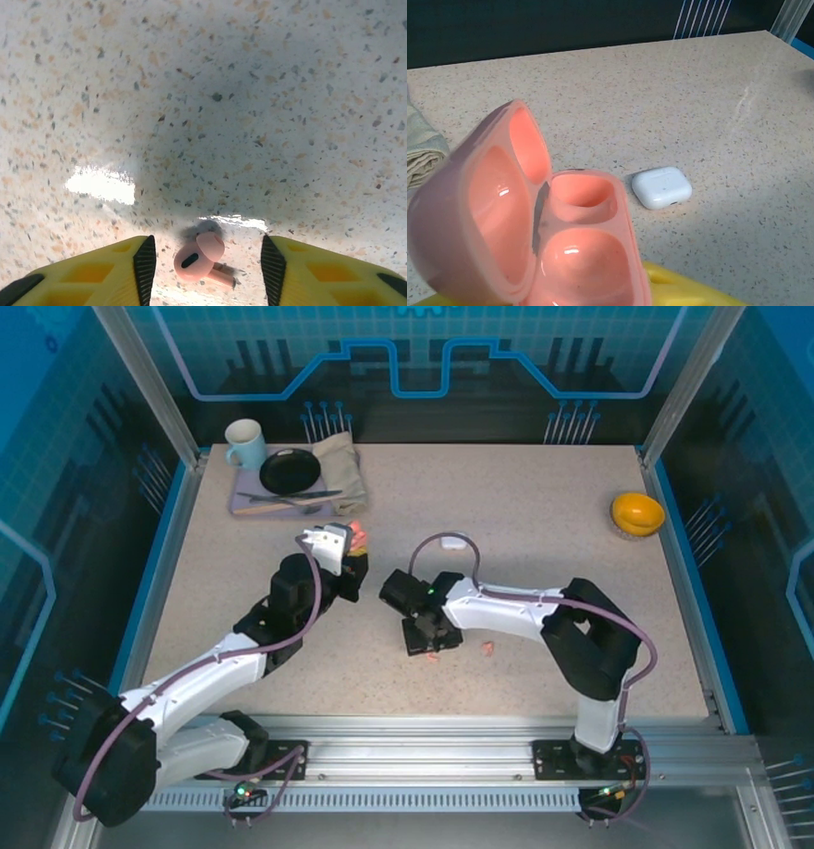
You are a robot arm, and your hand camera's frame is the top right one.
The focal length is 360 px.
Depth-wise, the white case near (661, 187) or the pink charging case near (558, 271): which comes first?
Answer: pink charging case
Farther one, pixel (554, 126) or pixel (448, 231)?
Answer: pixel (554, 126)
What's the depth of pixel (745, 275) in this frame? In cm, please.
Answer: 34.0
Now determine: pixel (560, 17) or pixel (763, 298), which is farther from the camera?
Answer: pixel (560, 17)
